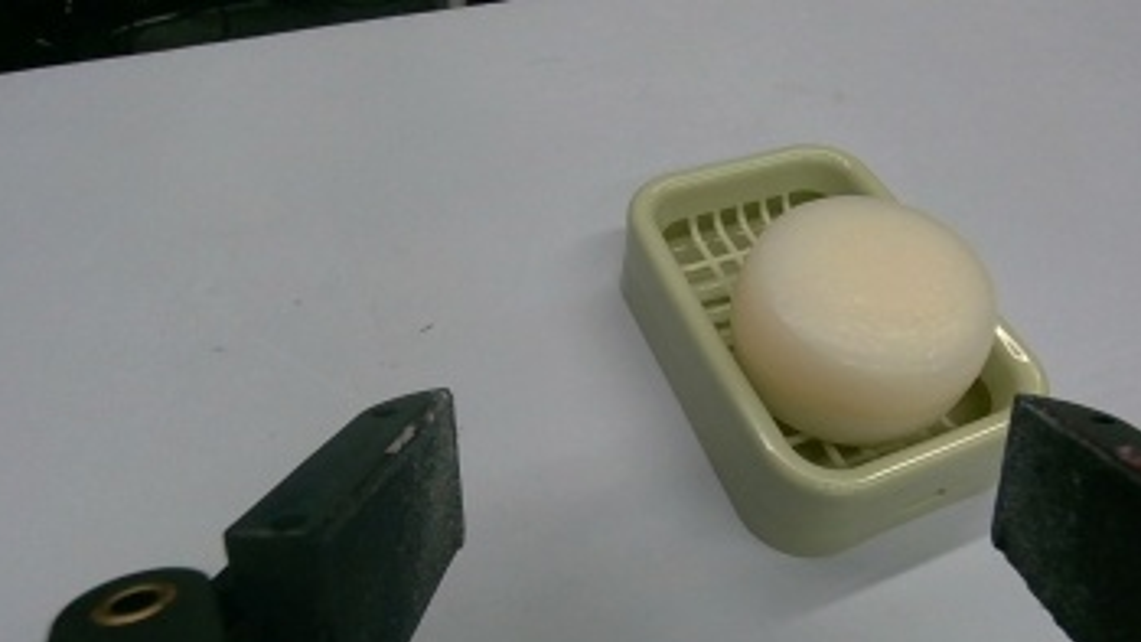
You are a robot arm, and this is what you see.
how wide is the round cream soap bar at pixel 862,304, more than 10cm? (Y/N)
Answer: N
Compute the norm of the vector from the round cream soap bar at pixel 862,304 to the pale green soap dish at pixel 819,493. Report lengths in cm.
Answer: 4.7
For this image, determine the depth of the pale green soap dish at pixel 819,493. Report lengths in cm.
Answer: 16.6
